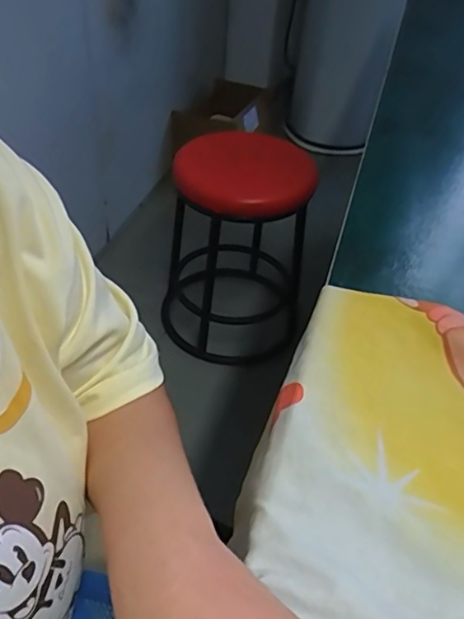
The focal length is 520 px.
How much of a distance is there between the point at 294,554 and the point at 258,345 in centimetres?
113.5

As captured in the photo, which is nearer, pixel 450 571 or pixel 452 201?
pixel 450 571

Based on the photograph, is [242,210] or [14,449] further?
[242,210]

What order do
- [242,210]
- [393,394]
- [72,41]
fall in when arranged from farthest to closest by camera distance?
[72,41] > [242,210] > [393,394]

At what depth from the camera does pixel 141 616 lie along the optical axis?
19.6cm

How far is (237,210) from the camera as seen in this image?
109.9cm

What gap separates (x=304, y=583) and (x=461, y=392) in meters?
0.18

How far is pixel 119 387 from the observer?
0.33 m

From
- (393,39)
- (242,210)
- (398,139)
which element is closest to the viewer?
(398,139)

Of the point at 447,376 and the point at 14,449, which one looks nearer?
the point at 14,449

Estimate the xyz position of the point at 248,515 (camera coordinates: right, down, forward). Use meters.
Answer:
(0.009, 0.116, 0.296)

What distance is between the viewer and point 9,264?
23.7cm

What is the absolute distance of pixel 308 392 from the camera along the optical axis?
35.1 centimetres

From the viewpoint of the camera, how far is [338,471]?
0.30m

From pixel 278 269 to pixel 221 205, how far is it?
1.602 feet

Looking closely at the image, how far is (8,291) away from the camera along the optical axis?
239 mm

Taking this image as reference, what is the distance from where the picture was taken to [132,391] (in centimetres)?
33.0

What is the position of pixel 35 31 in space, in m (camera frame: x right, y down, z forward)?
(-0.510, -0.718, 1.341)

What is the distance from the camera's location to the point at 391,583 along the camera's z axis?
0.861 ft

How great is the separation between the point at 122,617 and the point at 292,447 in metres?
0.14

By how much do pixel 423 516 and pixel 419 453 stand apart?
0.04 m

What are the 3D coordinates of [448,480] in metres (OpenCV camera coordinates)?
(0.127, 0.100, 0.310)

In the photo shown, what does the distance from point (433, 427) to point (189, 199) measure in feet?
3.09
